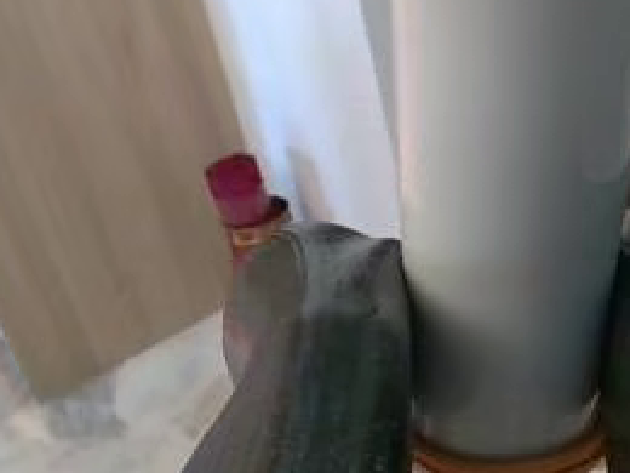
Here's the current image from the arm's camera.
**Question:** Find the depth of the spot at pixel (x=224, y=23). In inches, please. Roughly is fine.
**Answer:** approximately 55 inches

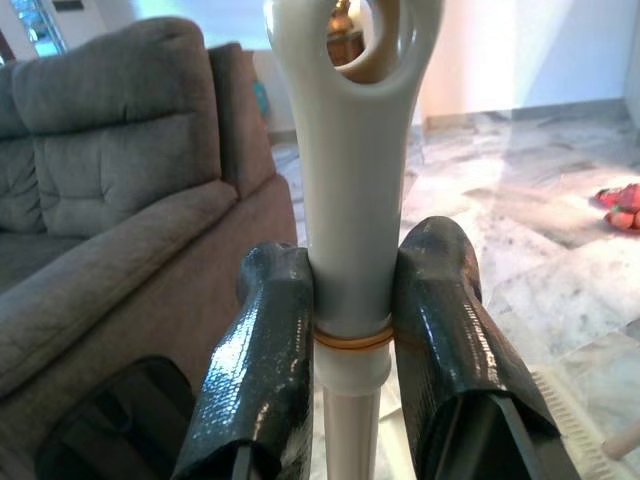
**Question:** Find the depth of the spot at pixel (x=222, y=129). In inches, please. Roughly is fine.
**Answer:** approximately 39 inches

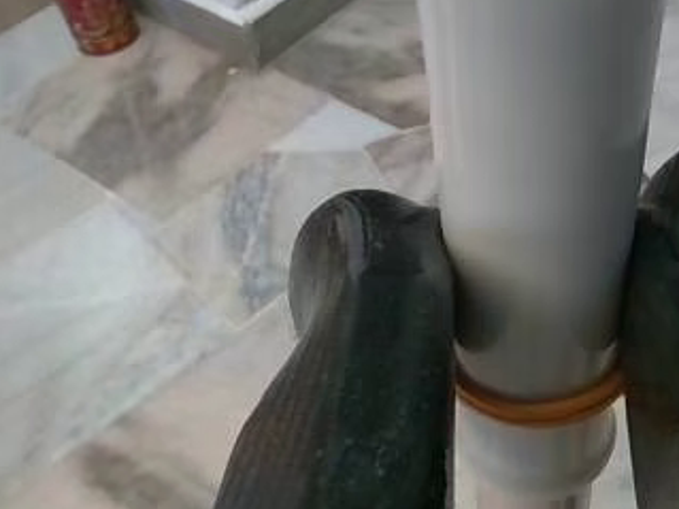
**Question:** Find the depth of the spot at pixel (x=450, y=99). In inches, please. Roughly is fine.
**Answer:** approximately 3 inches

